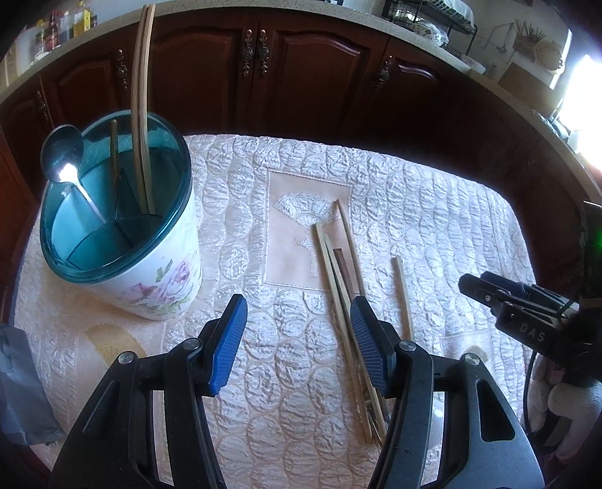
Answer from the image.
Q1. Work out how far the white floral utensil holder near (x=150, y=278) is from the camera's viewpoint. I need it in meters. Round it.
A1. It's roughly 0.11 meters from the lens.

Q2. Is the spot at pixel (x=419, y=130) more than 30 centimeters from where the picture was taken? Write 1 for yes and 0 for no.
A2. 1

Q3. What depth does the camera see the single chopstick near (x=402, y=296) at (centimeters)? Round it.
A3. About 23 centimeters from the camera.

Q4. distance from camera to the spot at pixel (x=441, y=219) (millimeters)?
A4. Roughly 289 millimeters.

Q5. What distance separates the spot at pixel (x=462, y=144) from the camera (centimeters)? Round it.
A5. I'd say 67 centimeters.

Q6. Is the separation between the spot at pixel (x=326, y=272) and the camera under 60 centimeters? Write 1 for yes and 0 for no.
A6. 1

